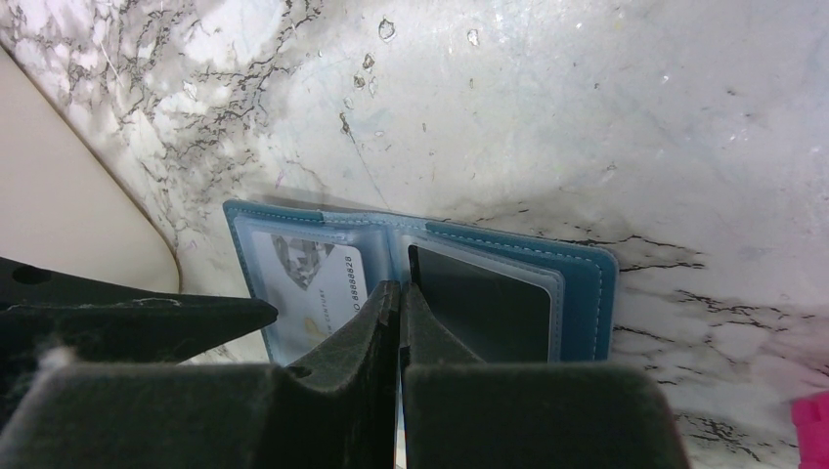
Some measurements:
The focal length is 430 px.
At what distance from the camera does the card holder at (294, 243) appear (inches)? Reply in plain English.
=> Somewhere near 6.3 inches.
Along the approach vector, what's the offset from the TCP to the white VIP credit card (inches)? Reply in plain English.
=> Approximately 0.5 inches.
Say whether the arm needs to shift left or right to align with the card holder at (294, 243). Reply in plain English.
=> I'd say left.
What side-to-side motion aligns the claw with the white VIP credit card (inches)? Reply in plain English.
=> 1.4 inches to the left, approximately.
